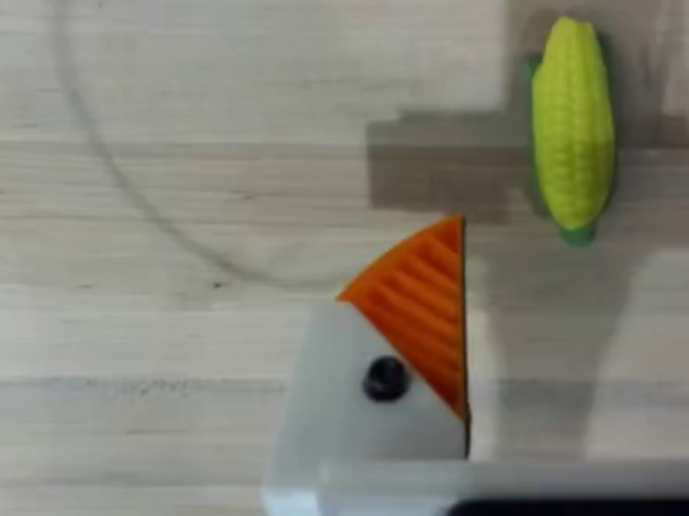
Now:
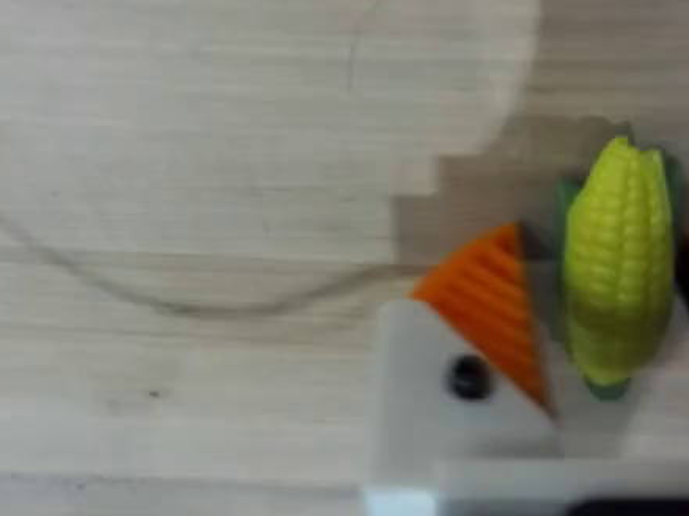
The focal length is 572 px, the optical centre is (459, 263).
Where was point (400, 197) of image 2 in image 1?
[412, 84]
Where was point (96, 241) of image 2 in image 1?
[188, 133]
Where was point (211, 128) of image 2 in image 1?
[276, 36]
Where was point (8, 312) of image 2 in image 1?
[116, 199]
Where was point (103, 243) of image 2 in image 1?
[192, 134]
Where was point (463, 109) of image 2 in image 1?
[454, 11]
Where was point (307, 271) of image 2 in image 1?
[344, 150]
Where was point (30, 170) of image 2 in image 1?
[145, 77]
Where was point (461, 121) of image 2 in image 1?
[453, 21]
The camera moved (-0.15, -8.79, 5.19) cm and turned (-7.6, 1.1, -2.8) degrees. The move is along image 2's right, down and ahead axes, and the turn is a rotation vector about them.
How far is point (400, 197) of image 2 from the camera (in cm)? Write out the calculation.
Match in image 1: (412, 84)
Lens distortion: small
Without the rotation = (412, 84) rotated by (7.6, -1.1, 2.8) degrees = (409, -6)
Parallax in y = -6 − 197 = -203 px
Pixels from centre = -6 − 263 = -269 px
Depth = (focal length × move down − pixels from centre × move ahead) ÷ parallax = (572 × (-8.79) − (-269) × 5.19) ÷ (-203) = (-5027.88 − (-1396.11)) ÷ (-203) = -3631.77 ÷ (-203) = 17.9 cm
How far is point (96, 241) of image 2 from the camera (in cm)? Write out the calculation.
Match in image 1: (188, 133)
Lens distortion: small
Without the rotation = (188, 133) rotated by (7.6, -1.1, 2.8) degrees = (172, 34)
Parallax in y = 34 − 241 = -207 px
Pixels from centre = 34 − 263 = -229 px
Depth = (focal length × move down − pixels from centre × move ahead) ÷ parallax = (572 × (-8.79) − (-229) × 5.19) ÷ (-207) = (-5027.88 − (-1188.51)) ÷ (-207) = -3839.37 ÷ (-207) = 18.5 cm
